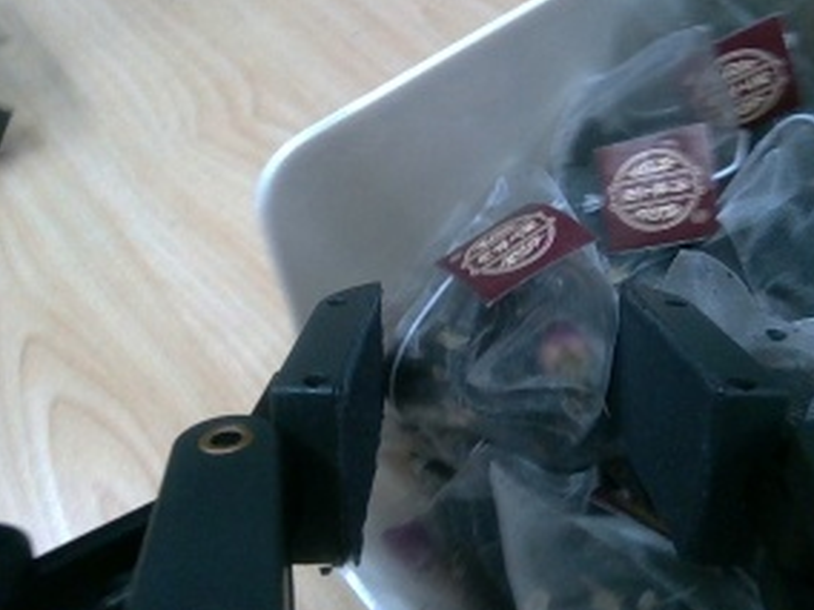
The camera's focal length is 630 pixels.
Prompt: For a person standing where the camera is and facing the same way, which hand, left or right, is farther from the maroon square label located at (654,167)?
Response: left

Prompt: To get the maroon square label located at (654,167) more centred, should the arm rotate the camera a bit left?
Response: no

Prompt: Turn the image upside down: which of the dark red label located at (752,52) or the maroon square label located at (654,167) would now appear higher?
Response: the maroon square label

